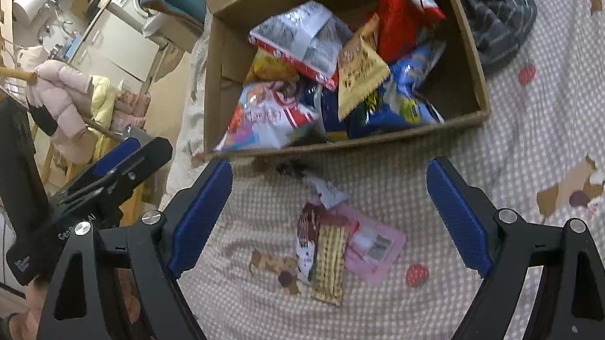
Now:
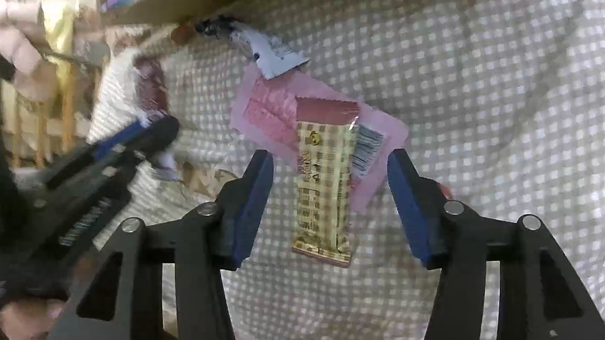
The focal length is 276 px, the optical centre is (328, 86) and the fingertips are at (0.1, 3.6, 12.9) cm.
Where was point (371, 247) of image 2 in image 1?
[380, 302]
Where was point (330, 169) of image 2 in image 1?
[359, 259]
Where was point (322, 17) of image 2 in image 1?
[359, 173]
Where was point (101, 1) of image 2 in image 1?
[212, 142]
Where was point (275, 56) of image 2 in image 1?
[330, 195]
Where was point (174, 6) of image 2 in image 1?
[261, 154]
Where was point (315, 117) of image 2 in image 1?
[353, 231]
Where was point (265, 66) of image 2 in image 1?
[325, 201]
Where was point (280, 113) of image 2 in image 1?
[331, 227]
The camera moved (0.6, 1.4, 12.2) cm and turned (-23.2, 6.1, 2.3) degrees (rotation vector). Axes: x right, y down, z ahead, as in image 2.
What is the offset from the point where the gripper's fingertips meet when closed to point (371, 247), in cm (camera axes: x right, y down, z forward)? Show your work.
Match in image 1: (380, 302)
Lens distortion: too large to triangulate
Estimated depth ≈ 13.1 cm
Right of the camera ≈ 2.3 cm
Down from the camera ≈ 8.8 cm
Offset = (right, down, depth) - fingertips = (2.3, 8.8, 13.1) - (0.1, 3.6, 12.9) = (2.2, 5.2, 0.2) cm
If I closed now, would that point be between the fingertips? no
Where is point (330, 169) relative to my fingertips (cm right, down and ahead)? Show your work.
Match in image 1: (359, 259)
Lens distortion: too large to triangulate
Estimated depth ≈ 13.9 cm
Right of the camera = (x - centre x) * depth / focal length = (330 - 328) * 13.9 / 276 = 0.1 cm
Down from the camera = (y - centre y) * depth / focal length = (169 - 86) * 13.9 / 276 = 4.2 cm
Offset = (right, down, depth) - fingertips = (0.1, 4.2, 13.9) - (0.1, 3.6, 12.9) = (0.0, 0.6, 1.0) cm
If I closed now, would that point be between the fingertips? maybe
